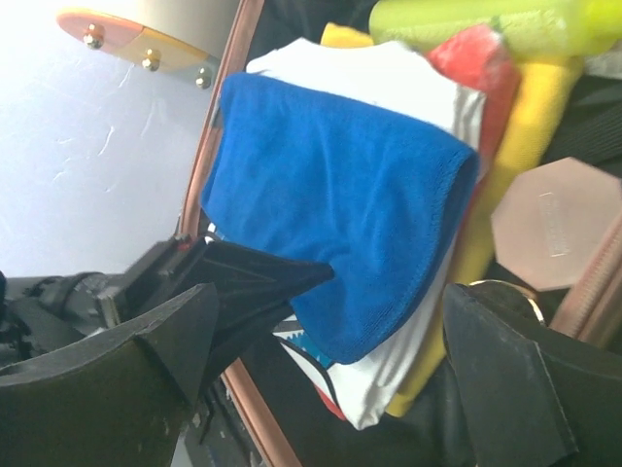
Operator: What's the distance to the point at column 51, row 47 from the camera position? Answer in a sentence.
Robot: From the lens, the point at column 51, row 47 is about 69.6 cm away.
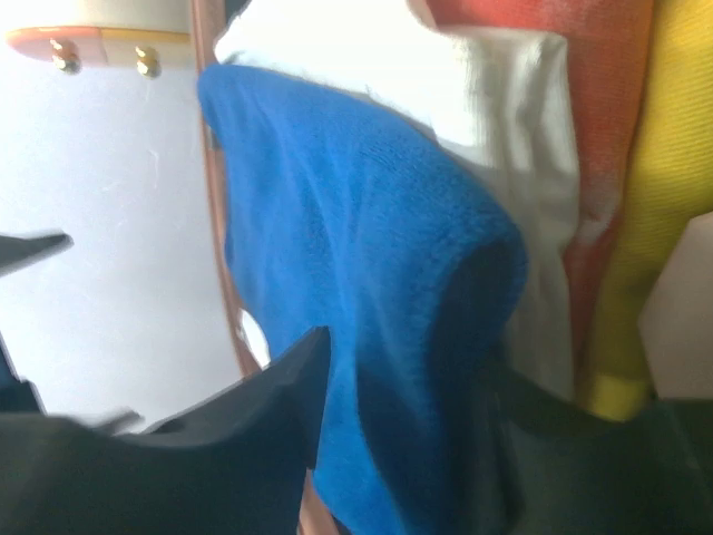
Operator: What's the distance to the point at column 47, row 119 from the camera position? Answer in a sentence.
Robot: From the lens, the point at column 47, row 119 is about 66.7 cm away.
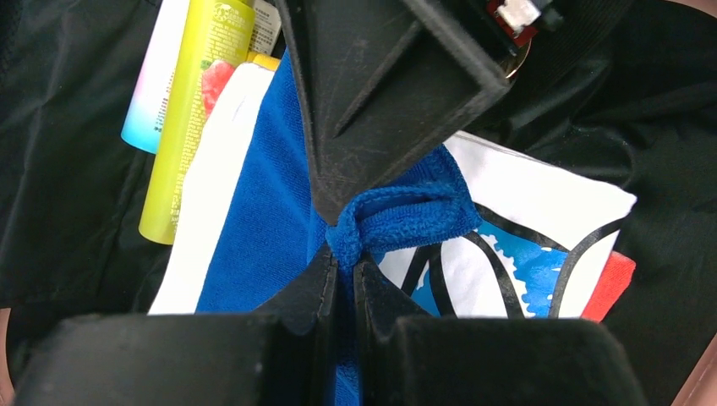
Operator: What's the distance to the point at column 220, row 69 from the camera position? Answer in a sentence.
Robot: From the lens, the point at column 220, row 69 is about 21.9 cm away.
